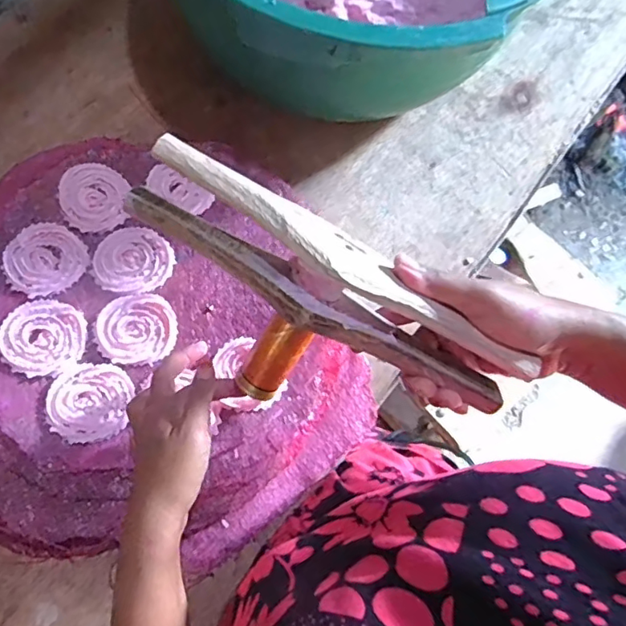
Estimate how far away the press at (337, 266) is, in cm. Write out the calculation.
Edges: (154, 141), (533, 378)
Actual span ≈ 31.8 cm
Span in the image = √((533 − 154)² + (378 − 141)²) = 447 px
Focal length ≈ 540 px
Distance from the camera = focal length × actual span / span in the image = 540 × 31.8 / 447 = 38.4 cm
